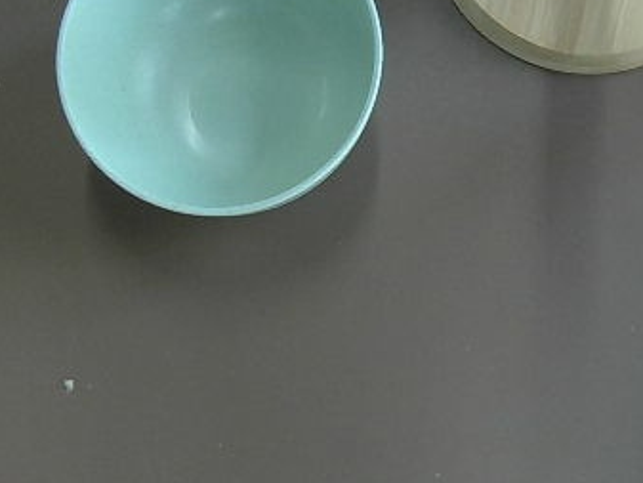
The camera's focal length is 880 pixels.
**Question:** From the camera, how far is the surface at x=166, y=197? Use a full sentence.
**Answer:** From the viewpoint of this photo, the surface at x=166, y=197 is 0.378 m away.

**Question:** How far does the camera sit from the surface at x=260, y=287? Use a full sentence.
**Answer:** The z-distance from the camera to the surface at x=260, y=287 is 0.416 m.

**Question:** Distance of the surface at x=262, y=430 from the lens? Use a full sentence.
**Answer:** Relative to the camera, the surface at x=262, y=430 sits at a depth of 0.404 m.

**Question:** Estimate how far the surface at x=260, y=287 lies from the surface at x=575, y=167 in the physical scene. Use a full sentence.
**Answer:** The actual distance between the surface at x=575, y=167 and the surface at x=260, y=287 is close to 0.158 m.

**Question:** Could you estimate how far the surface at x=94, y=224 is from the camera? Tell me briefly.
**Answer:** The surface at x=94, y=224 is at a depth of 0.432 m.

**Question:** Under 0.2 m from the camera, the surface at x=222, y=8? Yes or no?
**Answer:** No

